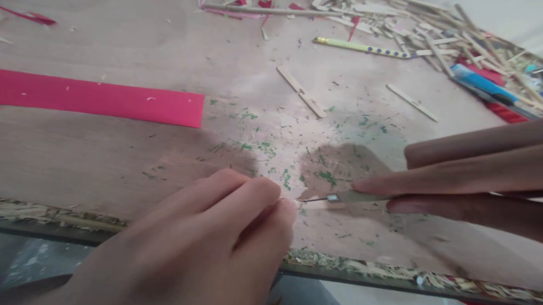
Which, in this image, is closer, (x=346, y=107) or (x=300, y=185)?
(x=300, y=185)

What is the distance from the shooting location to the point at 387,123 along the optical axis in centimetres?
19.7

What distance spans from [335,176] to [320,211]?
0.045 m

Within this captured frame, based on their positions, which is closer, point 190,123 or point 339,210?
point 190,123

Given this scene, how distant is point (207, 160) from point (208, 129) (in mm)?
37

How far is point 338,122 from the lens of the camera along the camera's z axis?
0.174 meters

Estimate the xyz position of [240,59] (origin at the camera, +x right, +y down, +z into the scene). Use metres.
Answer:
(-0.034, -0.133, 0.150)

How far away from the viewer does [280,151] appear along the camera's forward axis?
14.1 cm

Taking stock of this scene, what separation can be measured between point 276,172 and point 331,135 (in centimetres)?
8.2

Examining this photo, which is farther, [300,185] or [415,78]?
[415,78]

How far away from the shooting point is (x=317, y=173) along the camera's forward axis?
14.9 cm

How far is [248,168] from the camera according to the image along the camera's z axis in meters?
0.128

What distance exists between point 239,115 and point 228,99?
0.025 meters

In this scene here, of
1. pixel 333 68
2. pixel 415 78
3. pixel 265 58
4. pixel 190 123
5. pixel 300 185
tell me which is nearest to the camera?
pixel 190 123

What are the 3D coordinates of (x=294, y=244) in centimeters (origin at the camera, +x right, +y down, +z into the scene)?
(1.7, 9.9, 12.6)

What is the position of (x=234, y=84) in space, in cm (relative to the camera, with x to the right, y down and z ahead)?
(-3.8, -9.1, 14.0)

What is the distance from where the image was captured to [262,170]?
0.429 ft

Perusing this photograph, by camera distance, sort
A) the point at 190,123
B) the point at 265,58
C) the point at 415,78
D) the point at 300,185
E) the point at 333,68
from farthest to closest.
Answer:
the point at 415,78 > the point at 333,68 > the point at 265,58 > the point at 300,185 > the point at 190,123

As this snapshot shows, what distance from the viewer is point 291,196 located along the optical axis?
13.4cm

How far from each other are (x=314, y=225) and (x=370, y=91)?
215 mm

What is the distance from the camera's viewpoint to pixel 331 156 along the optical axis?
160 mm

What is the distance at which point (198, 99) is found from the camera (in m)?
0.124

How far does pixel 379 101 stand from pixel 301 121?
0.118 meters
